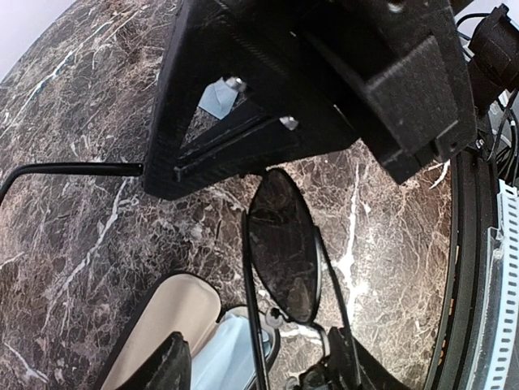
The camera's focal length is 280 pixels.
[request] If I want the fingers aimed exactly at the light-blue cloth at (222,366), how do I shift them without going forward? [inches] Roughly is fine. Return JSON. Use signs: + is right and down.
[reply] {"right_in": -1, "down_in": 4}
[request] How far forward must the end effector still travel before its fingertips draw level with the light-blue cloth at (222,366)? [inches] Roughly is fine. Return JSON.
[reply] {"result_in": 2}
